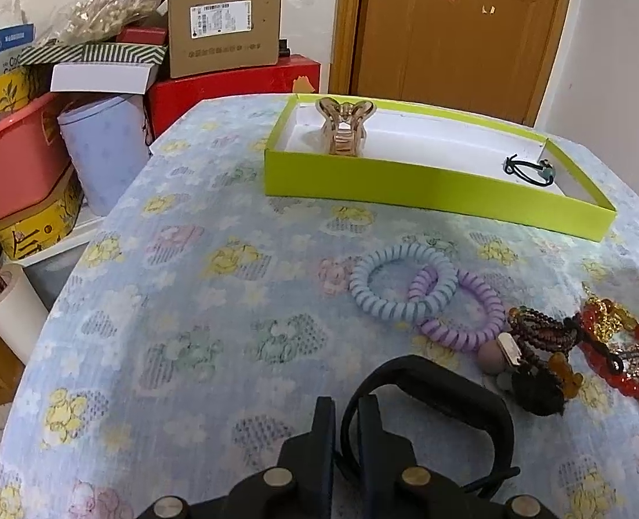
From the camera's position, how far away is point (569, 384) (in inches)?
4.93

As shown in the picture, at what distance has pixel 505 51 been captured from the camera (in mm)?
990

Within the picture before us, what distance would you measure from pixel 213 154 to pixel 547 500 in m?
0.326

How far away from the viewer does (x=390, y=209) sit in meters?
0.234

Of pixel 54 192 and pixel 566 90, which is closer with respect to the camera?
pixel 54 192

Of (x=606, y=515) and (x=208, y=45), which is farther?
(x=208, y=45)

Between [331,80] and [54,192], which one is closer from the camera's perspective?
[54,192]

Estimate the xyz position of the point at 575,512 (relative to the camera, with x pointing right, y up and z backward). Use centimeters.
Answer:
(10.2, -9.7, -8.7)

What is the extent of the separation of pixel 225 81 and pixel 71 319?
27.48 inches

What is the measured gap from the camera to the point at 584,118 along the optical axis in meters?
1.065

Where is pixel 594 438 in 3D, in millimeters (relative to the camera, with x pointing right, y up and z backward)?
(126, -77, -112)

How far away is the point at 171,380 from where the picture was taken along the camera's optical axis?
13.3 centimetres

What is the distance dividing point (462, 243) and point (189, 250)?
0.534 ft

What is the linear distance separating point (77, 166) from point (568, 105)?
1670 millimetres

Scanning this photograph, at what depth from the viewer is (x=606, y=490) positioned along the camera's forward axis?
9.1 centimetres

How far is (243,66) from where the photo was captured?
2.330 feet

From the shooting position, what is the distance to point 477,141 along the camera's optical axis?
1.115ft

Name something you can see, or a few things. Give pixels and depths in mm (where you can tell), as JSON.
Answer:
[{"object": "floral-clothed worktop", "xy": [176, 333], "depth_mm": 151}, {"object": "black bracelet", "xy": [443, 397]}, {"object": "black hair tie", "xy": [530, 171]}, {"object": "purple coil hair tie", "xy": [457, 310]}, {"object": "pale blue coil hair tie", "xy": [402, 287]}, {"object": "yellow-green tray", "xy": [431, 188], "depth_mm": 226}]
